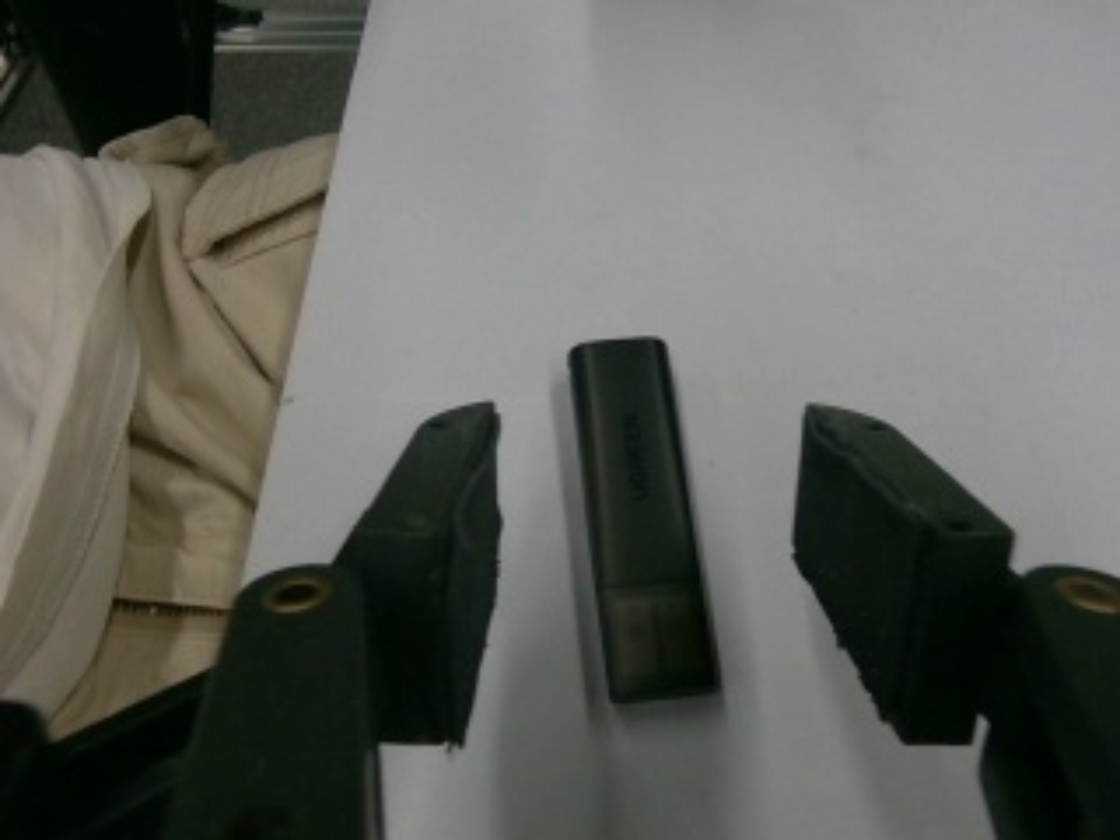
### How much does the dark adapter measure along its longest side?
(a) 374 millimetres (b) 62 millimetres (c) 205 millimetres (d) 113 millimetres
(b) 62 millimetres

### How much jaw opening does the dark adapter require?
17 millimetres

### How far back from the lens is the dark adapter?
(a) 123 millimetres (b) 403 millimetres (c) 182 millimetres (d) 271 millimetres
(a) 123 millimetres

